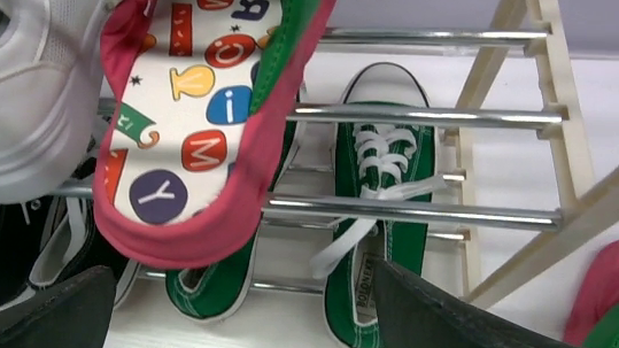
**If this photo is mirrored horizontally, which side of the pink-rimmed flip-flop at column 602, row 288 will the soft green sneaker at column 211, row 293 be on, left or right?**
right

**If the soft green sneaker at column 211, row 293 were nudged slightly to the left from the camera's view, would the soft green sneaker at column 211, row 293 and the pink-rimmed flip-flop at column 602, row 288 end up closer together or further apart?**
further apart

